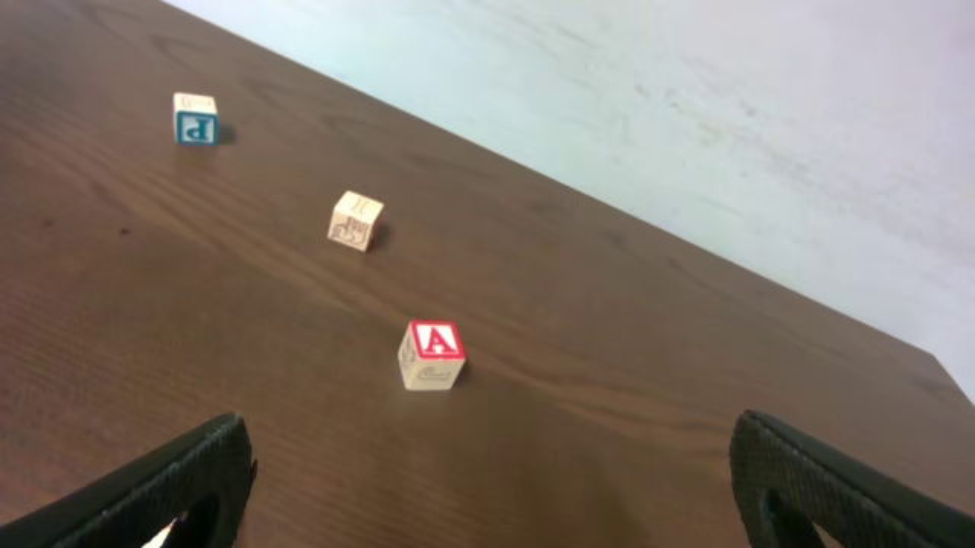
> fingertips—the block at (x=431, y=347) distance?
0.20 m
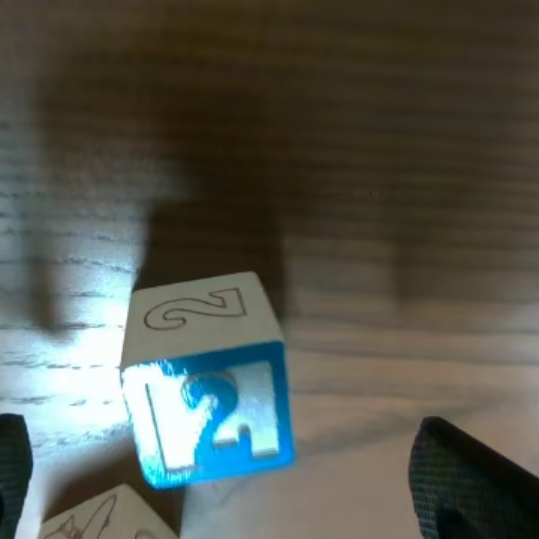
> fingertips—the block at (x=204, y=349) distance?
0.02 m
